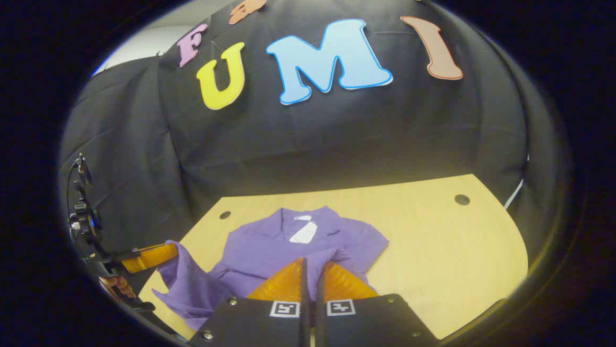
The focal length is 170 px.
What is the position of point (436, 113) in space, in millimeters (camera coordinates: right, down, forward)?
(370, -203, 358)

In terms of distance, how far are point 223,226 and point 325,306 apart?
23.10 inches

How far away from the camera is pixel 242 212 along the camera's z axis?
0.60 metres

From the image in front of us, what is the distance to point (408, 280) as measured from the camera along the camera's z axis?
20.4 cm

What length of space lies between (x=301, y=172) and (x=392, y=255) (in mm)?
424

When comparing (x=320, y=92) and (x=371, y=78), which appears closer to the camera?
(x=371, y=78)

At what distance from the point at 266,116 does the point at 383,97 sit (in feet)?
1.24

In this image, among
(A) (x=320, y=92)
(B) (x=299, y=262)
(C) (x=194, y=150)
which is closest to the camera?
(B) (x=299, y=262)

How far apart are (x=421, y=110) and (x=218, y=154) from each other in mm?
793

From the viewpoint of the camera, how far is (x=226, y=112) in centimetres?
58.0

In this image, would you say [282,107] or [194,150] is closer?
[282,107]

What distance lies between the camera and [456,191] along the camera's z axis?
36.3 cm

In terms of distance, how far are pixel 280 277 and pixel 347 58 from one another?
528 mm

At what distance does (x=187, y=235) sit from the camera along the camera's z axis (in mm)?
515

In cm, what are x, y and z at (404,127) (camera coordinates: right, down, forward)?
(27.3, -15.4, 41.2)

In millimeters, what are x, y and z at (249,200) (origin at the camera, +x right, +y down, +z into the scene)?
(-248, 126, 679)

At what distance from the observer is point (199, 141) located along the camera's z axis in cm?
69.4

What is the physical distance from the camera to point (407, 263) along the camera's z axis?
0.783 ft

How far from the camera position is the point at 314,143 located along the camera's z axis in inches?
20.77

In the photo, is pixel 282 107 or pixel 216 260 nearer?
pixel 216 260

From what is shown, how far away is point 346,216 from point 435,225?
0.24 metres

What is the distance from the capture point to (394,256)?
26.5 cm

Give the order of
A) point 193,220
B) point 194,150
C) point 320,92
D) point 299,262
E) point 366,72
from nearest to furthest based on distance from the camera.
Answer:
point 299,262 → point 366,72 → point 320,92 → point 194,150 → point 193,220
